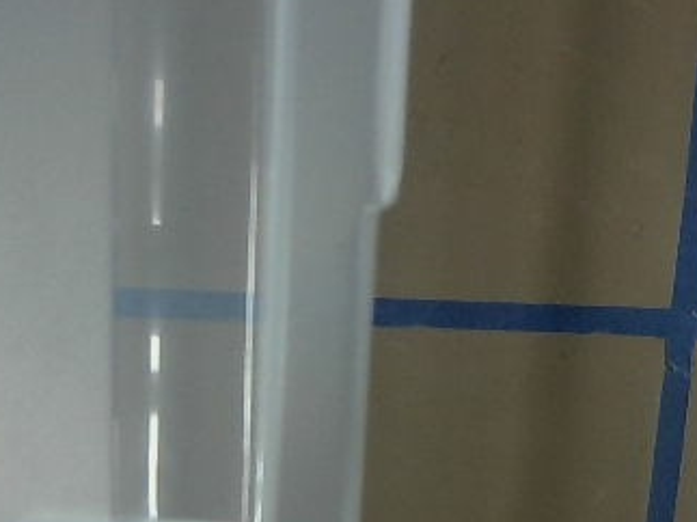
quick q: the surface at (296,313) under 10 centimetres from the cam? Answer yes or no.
no

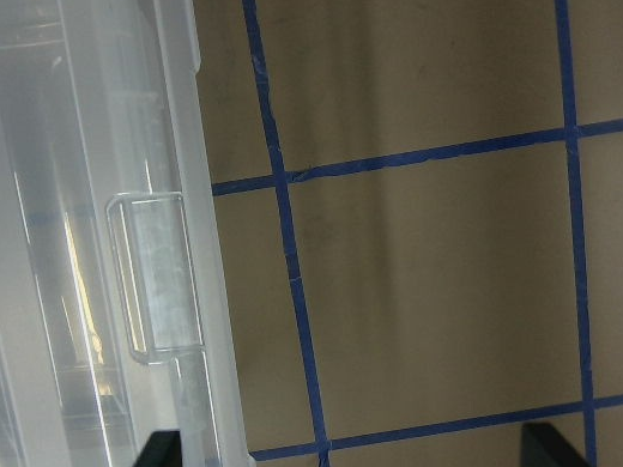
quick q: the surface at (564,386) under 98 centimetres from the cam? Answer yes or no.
yes

